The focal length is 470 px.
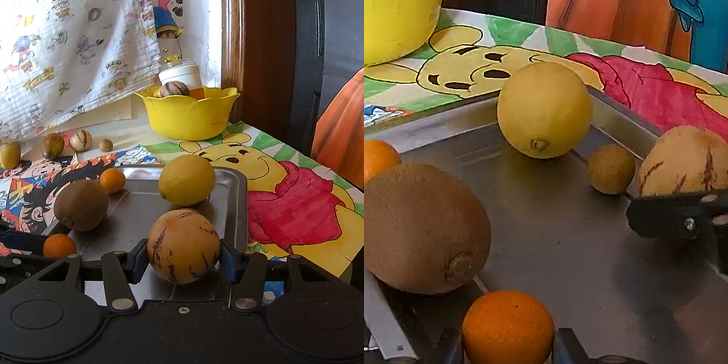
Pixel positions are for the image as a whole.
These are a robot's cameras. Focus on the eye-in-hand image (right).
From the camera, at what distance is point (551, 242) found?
228mm

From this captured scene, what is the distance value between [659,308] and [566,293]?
4.3cm

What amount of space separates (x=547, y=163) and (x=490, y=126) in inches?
2.12

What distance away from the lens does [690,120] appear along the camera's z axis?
0.374m

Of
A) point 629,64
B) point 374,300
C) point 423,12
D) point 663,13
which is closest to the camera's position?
point 374,300

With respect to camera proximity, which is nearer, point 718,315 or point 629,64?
point 718,315

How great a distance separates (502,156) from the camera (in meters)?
0.285

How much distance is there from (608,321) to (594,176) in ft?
0.289

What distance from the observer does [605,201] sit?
0.258m

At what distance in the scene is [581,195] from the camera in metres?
0.259

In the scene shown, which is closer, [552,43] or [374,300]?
[374,300]

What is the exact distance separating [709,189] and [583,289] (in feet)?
0.235

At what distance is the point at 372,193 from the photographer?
178mm

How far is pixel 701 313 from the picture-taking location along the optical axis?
0.198 m

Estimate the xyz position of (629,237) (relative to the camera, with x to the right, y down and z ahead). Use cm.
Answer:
(4.2, 2.8, 23.5)

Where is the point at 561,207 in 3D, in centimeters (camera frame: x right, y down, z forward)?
(0.8, 1.3, 25.1)

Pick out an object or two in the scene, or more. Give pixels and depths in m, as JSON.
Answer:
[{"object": "metal tray", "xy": [630, 282], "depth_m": 0.210}, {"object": "brown kiwi", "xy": [420, 229], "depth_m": 0.167}, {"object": "lemon", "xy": [545, 108], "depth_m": 0.257}, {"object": "small tan ball-shaped fruit", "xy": [611, 169], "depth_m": 0.250}, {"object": "small orange", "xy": [508, 341], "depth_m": 0.143}]

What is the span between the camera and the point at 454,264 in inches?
6.69
